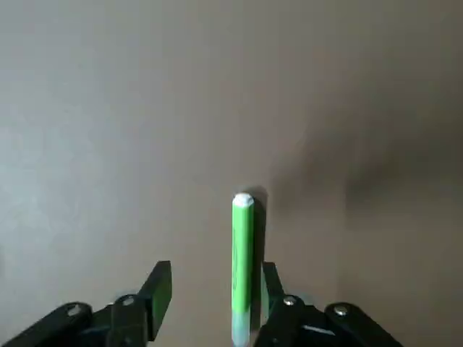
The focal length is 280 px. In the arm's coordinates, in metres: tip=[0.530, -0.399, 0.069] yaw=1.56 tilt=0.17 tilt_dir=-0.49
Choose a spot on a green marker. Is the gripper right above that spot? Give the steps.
Green marker: at (243, 260)
Going straight down, the gripper lands at: (227, 224)
Error right in the image ≈ 0.012 m
Error up in the image ≈ -0.025 m
Image right, in the arm's axes = (cos(yaw), sin(yaw)) = (cos(1.56), sin(1.56)) = (0.011, 1.000)
Image up, in the arm's axes = (-sin(yaw), cos(yaw)) = (-1.000, 0.011)
Move = error right · image right + error up · image up = 0.012 · (0.011, 1.000) + (-0.025) · (-1.000, 0.011) = (0.025, 0.012) m
New position = tip + move = (0.530, -0.399) + (0.025, 0.012) = (0.555, -0.387) m
Distance to move = √(0.025² + 0.012²) = 0.028 m
Lined up (within 0.02 m)? 0.028 ≥ 0.02, so no
